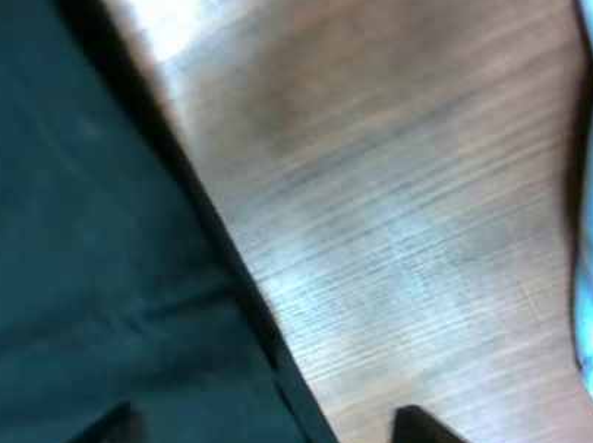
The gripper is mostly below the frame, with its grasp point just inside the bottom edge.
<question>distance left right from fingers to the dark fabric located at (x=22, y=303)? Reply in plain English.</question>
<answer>Relative to the jaws, the side-to-side position of the dark fabric located at (x=22, y=303) is 3.3 inches to the left.</answer>
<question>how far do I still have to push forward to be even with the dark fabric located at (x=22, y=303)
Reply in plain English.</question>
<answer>The dark fabric located at (x=22, y=303) lies ahead of the gripper tips, along the gripper axis, by 2.6 inches.</answer>
